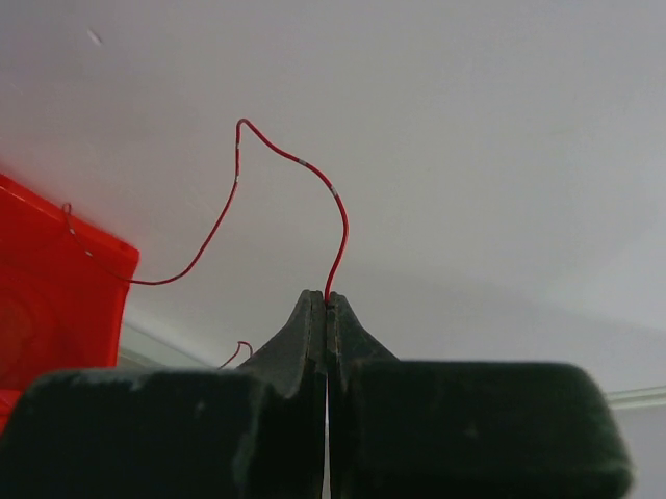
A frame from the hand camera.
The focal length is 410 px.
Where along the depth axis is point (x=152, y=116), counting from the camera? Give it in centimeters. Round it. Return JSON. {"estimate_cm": 21}
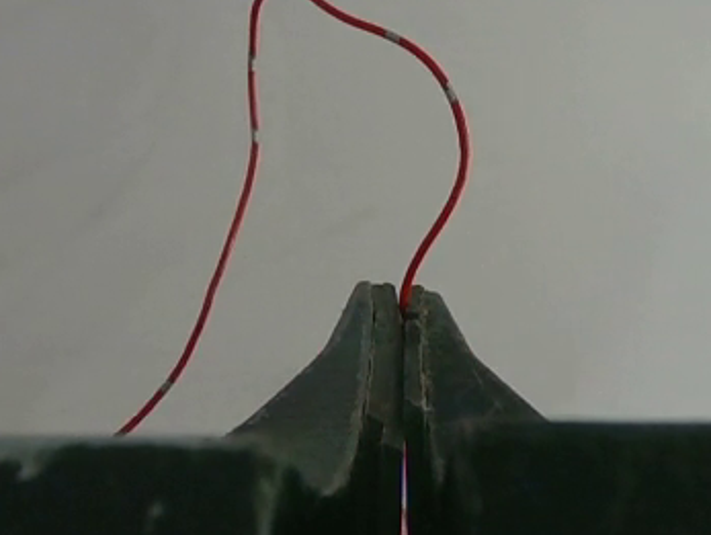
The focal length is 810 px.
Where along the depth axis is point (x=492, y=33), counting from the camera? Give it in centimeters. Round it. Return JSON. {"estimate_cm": 21}
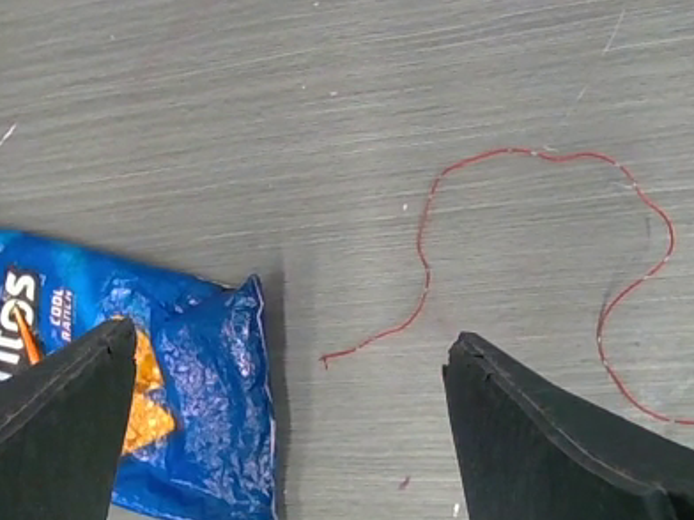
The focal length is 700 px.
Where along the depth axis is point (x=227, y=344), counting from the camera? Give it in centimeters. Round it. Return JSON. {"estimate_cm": 43}
